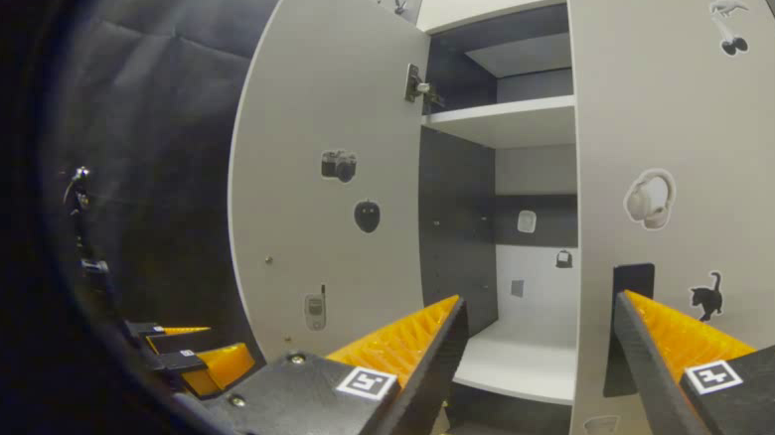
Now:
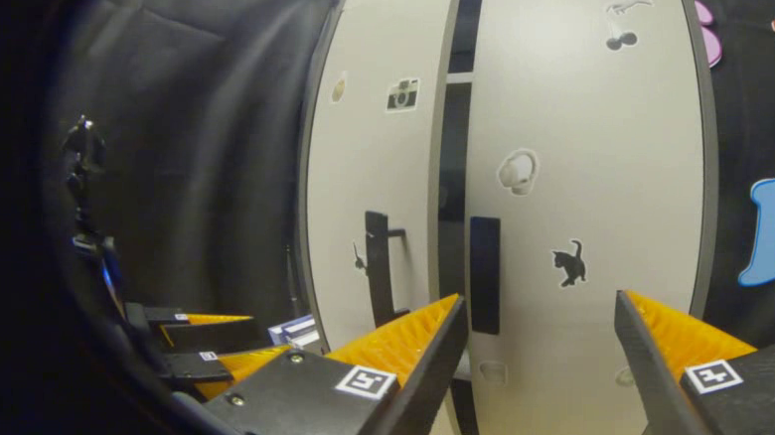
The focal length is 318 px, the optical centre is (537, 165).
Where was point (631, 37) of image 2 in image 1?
[741, 42]
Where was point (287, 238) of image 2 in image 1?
hidden
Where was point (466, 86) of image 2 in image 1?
[570, 110]
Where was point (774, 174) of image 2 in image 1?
out of view
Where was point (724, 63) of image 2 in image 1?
out of view
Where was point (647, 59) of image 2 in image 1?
[753, 68]
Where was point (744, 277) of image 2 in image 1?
out of view
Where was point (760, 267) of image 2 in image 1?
out of view
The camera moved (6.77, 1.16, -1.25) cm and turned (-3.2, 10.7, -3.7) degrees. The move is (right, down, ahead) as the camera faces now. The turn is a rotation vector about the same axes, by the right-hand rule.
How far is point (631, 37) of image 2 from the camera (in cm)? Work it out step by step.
In image 1: (741, 42)
Lens distortion: too large to triangulate
Depth ~ 33.4 cm
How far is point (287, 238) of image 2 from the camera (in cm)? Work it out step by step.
In image 1: hidden, so can't triangulate
Depth ~ 61.5 cm
